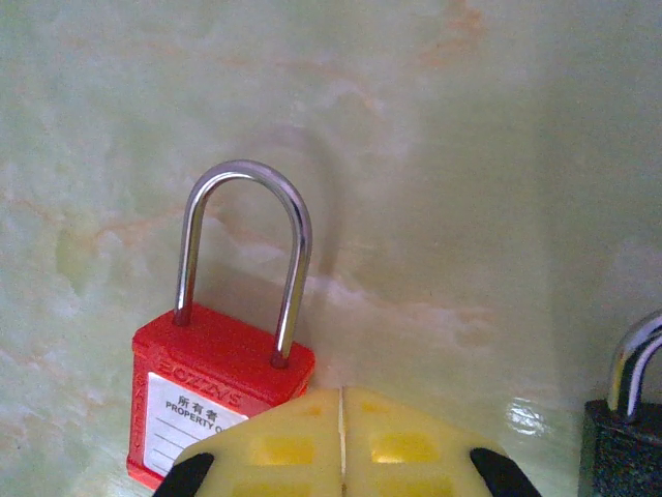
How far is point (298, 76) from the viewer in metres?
0.083

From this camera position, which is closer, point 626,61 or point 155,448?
point 626,61

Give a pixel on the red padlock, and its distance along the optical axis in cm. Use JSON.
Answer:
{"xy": [220, 357], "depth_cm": 8.8}

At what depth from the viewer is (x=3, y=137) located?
0.116m

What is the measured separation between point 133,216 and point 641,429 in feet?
0.396

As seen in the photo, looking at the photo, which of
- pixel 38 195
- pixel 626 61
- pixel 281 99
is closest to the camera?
pixel 626 61

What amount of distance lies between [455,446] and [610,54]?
6.9cm

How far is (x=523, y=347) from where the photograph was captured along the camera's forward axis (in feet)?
0.271

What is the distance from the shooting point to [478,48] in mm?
71

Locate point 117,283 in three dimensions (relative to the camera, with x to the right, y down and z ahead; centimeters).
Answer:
(-6.3, 1.0, 11.6)

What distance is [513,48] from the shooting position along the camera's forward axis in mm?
70

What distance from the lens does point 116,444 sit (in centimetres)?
13.6

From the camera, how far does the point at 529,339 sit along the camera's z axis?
0.082 m

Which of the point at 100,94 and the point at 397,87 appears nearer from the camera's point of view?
the point at 397,87

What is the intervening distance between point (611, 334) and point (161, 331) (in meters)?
0.094

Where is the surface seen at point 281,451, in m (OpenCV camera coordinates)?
(-0.010, 0.037, 0.073)

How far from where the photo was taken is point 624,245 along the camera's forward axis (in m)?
0.072
